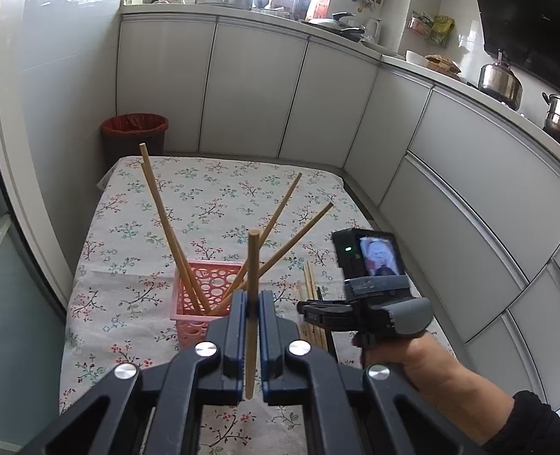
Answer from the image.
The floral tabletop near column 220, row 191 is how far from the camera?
53.3 centimetres
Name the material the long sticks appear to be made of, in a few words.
Wood or bamboo
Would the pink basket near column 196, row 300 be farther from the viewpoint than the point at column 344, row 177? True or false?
false
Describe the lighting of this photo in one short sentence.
The scene is evenly lit and bright enough to see the objects clearly.
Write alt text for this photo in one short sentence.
A gripper and a hand holding a black device are seen over a floral-patterned surface with sticks in a pink basket, in a kitchen.
